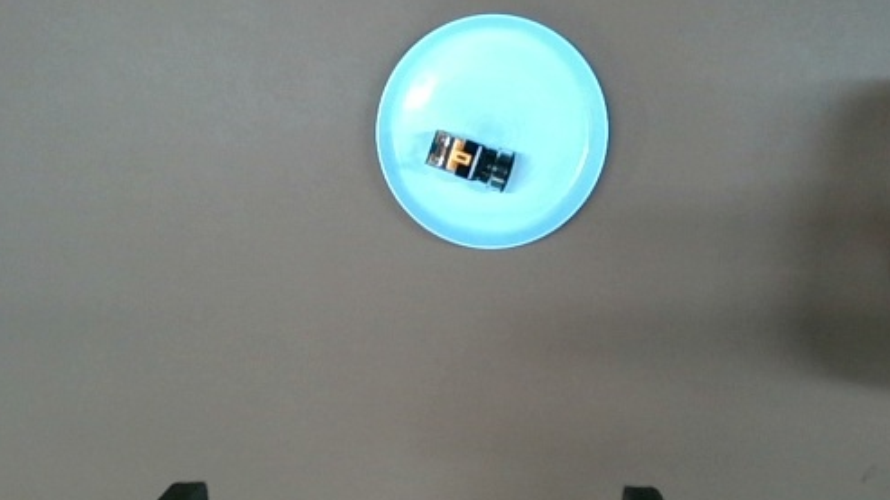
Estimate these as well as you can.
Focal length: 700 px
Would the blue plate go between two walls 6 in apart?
nope
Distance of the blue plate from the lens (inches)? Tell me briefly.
About 22.5 in from the camera.
